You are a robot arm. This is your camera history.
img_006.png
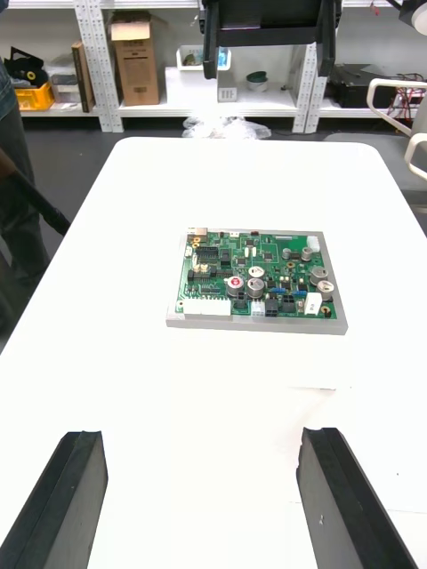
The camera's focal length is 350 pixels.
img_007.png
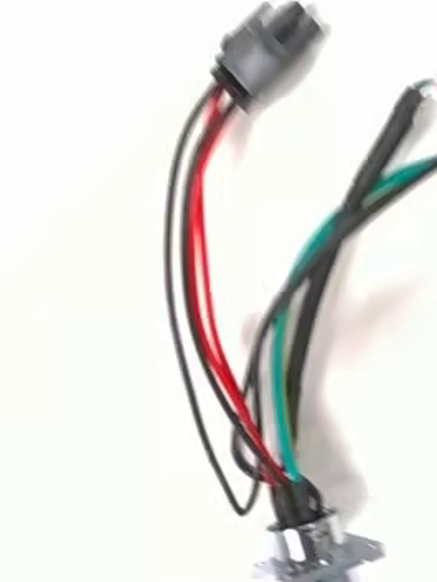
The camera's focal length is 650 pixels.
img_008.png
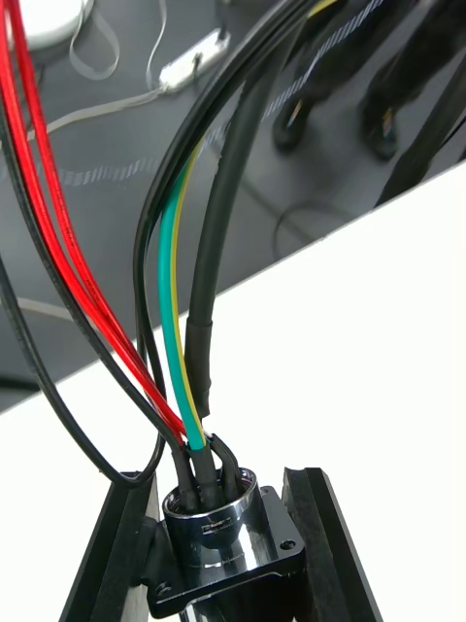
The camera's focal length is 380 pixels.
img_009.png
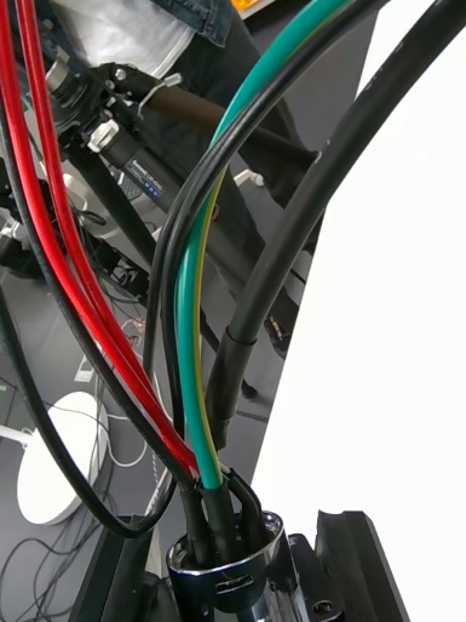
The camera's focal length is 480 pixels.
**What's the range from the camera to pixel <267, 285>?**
86 millimeters

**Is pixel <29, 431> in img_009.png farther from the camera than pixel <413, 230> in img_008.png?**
yes

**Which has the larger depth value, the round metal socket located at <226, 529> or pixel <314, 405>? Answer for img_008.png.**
pixel <314, 405>

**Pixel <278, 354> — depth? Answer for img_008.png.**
346 millimeters

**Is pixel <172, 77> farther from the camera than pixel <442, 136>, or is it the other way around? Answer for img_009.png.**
pixel <172, 77>

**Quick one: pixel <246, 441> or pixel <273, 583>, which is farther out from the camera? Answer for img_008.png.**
pixel <246, 441>

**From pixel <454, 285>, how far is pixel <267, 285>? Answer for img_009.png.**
427 millimeters

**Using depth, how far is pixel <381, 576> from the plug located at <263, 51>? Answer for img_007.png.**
154 millimeters

